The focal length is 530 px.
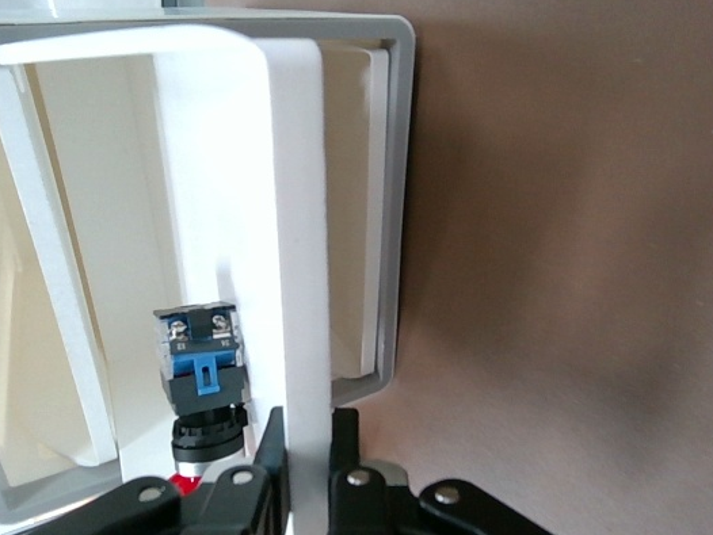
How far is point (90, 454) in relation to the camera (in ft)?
1.075

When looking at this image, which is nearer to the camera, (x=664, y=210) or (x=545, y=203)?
(x=664, y=210)

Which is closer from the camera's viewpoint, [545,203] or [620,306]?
[620,306]

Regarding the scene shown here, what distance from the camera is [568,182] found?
0.244 metres

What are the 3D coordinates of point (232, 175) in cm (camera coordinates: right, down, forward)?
(-4.5, -3.3, 18.7)

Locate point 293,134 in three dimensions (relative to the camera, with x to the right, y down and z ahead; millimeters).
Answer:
(-14, -29, 114)

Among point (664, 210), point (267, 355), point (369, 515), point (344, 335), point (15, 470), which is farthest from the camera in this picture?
point (344, 335)

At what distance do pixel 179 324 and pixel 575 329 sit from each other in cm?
18.4

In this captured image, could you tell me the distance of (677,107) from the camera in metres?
0.195

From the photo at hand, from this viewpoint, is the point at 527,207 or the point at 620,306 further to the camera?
the point at 527,207

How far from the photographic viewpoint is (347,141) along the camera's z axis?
0.348 meters

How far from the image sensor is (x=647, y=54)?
7.90 inches

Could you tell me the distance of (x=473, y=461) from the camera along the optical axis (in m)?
0.355

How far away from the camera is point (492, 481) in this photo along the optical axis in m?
0.341

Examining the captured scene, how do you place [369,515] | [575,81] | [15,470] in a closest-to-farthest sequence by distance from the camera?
[369,515], [575,81], [15,470]

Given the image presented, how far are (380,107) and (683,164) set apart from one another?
18.2 cm

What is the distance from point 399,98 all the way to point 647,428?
224mm

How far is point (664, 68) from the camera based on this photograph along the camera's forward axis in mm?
196

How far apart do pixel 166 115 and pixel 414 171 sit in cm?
16.0

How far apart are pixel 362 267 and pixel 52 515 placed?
25.7 centimetres

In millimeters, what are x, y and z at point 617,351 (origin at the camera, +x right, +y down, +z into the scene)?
(118, 38, 239)

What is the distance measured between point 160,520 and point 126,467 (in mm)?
241

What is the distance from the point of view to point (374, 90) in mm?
324
